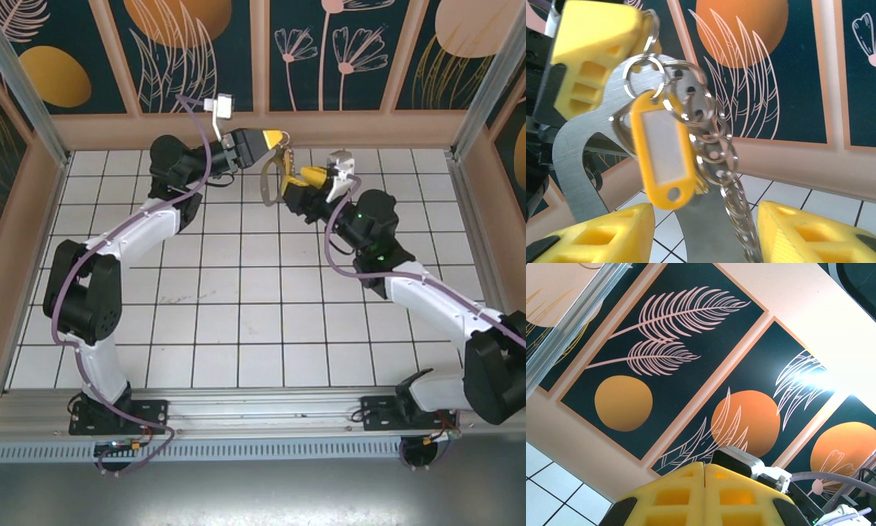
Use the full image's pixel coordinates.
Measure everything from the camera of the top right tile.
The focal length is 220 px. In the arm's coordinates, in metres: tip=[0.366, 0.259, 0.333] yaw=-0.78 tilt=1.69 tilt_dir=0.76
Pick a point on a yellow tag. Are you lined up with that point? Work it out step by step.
Yellow tag: at (659, 145)
Going straight down, the gripper lands at: (705, 213)
Offset right in the picture: about -0.008 m
Offset up in the picture: about 0.002 m
Picture right, in the arm's axes = (cos(yaw), sin(yaw)) = (cos(-0.78), sin(-0.78)) = (0.711, -0.703)
Picture up, in the arm's axes = (-sin(yaw), cos(yaw)) = (0.703, 0.711)
Move = offset right * picture right + offset up * picture up = -0.008 * (0.711, -0.703) + 0.002 * (0.703, 0.711) = (-0.004, 0.007) m
Target = tip + move = (0.366, 0.259) + (-0.004, 0.007) = (0.362, 0.266) m
Distance to move = sqrt((-0.004)^2 + 0.007^2) = 0.008 m
Lined up (within 0.02 m)? 0.008 < 0.02, so yes
